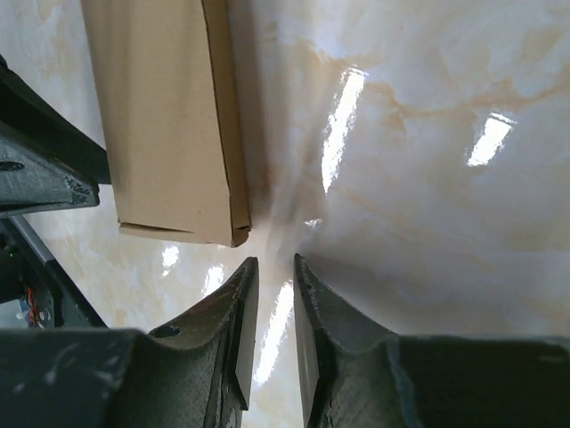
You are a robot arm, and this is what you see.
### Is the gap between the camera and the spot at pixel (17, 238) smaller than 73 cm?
Yes.

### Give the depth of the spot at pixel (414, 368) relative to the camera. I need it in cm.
3.2

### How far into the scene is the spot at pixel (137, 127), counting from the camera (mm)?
165

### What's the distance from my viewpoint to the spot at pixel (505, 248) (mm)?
101

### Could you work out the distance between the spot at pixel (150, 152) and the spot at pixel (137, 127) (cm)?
1.4

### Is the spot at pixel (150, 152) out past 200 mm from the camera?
No.

